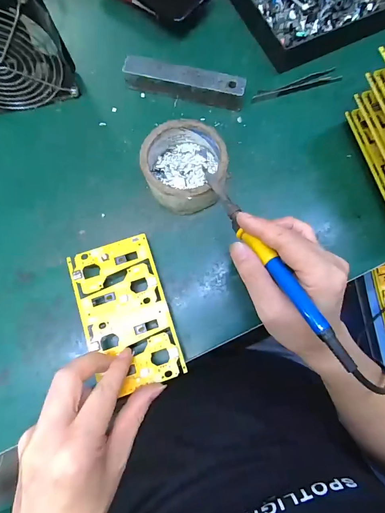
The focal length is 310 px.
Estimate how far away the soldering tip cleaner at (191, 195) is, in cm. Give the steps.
Edges: (184, 118), (184, 214)
Real size parallel to the image plane ≈ 10.1 cm
Apparent size = 214 − 118 = 96 px
Depth = focal length × real size / apparent size = 310 × 10.1 / 96 = 32.6 cm
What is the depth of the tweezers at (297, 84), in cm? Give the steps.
Edges: (251, 100), (342, 76)
Real size parallel to the image plane ≈ 11.4 cm
Apparent size = √((342 − 251)² + (100 − 76)²) = 94 px
Depth = focal length × real size / apparent size = 310 × 11.4 / 94 = 37.6 cm
